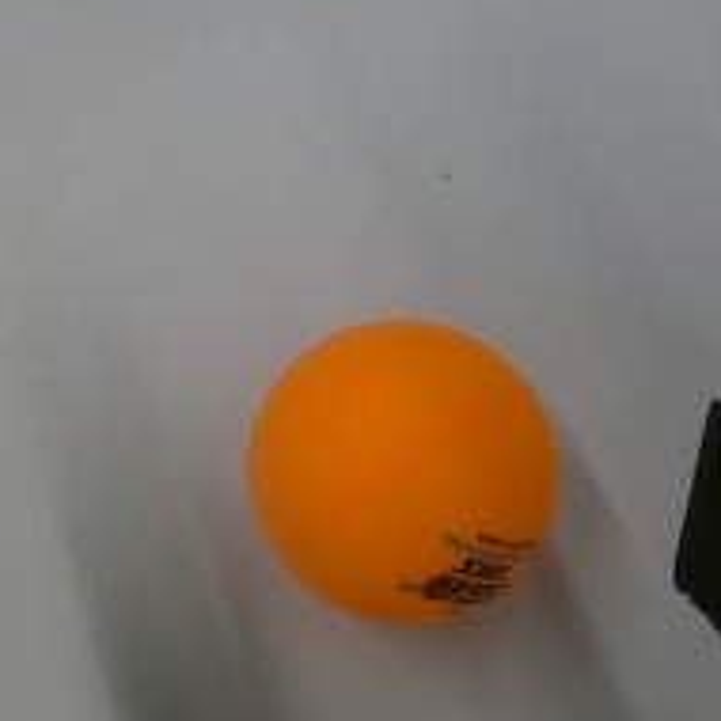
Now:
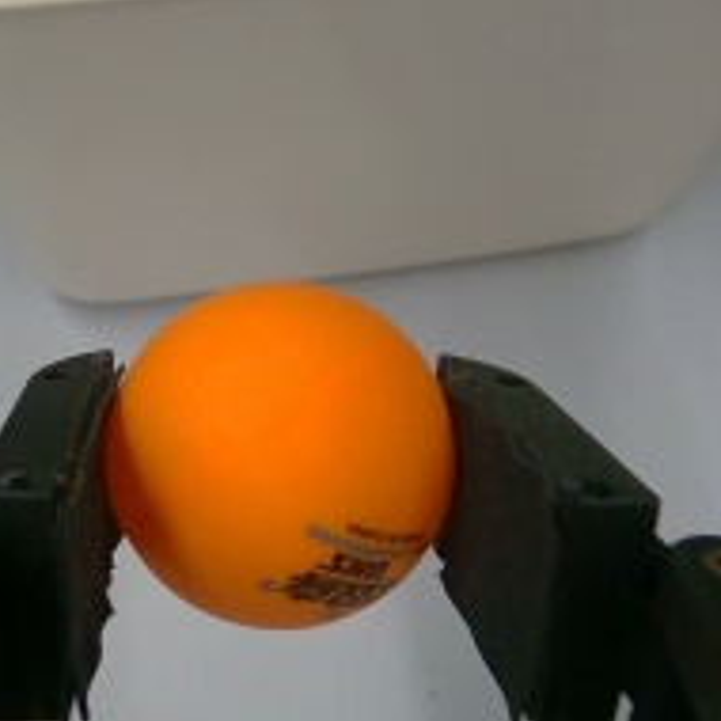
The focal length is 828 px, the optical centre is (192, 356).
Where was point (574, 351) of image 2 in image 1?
out of view
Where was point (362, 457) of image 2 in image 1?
moved
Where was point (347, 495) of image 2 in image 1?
moved
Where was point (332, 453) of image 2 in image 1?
moved
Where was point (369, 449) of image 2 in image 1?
moved
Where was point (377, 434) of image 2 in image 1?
moved
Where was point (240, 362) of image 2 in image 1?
moved
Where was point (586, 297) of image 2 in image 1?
out of view
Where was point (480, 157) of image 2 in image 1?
out of view
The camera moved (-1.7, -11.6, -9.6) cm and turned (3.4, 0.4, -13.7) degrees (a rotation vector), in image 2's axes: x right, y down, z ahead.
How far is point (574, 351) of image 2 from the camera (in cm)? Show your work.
Match in image 1: out of view, so can't triangulate
Estimated depth: about 29.9 cm
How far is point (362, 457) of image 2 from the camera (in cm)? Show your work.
Match in image 1: it moved, so can't triangulate
Estimated depth: about 7.1 cm
